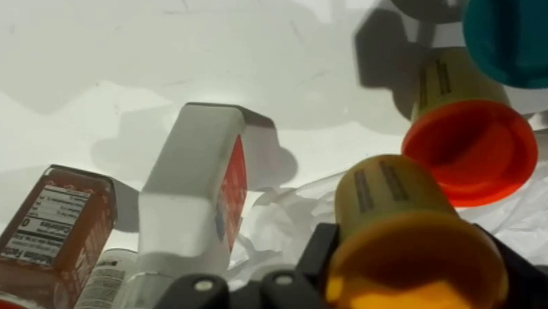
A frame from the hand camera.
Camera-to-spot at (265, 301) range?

around 4.6 in

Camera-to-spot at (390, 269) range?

around 5.5 in

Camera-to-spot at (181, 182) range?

around 8.8 in

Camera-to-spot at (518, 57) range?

around 6.5 in

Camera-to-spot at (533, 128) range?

around 9.6 in

